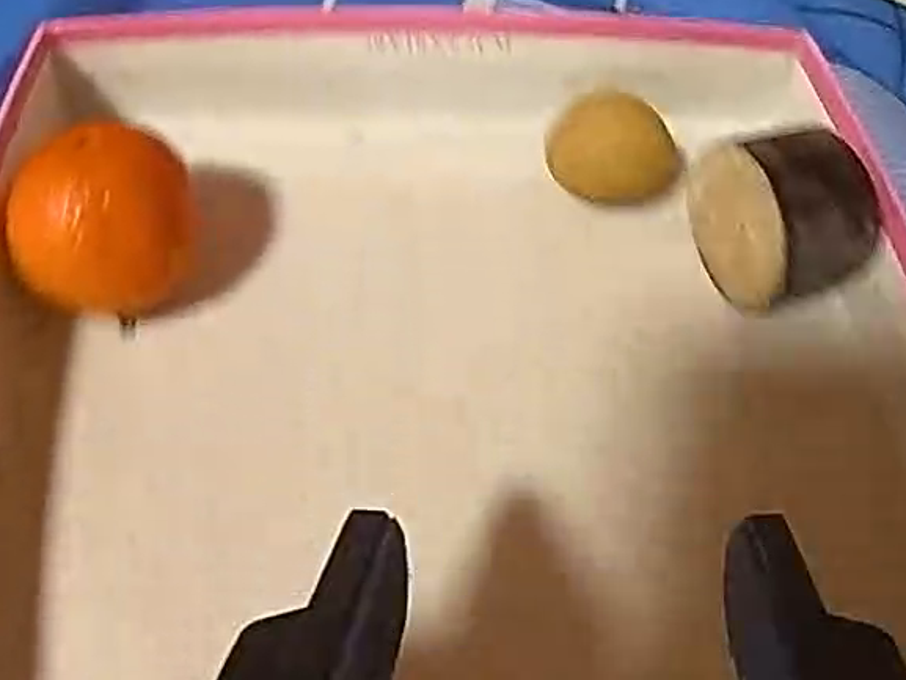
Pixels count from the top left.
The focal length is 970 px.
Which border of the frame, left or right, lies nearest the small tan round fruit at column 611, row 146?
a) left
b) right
b
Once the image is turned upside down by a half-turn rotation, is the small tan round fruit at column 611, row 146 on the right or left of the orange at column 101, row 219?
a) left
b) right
a
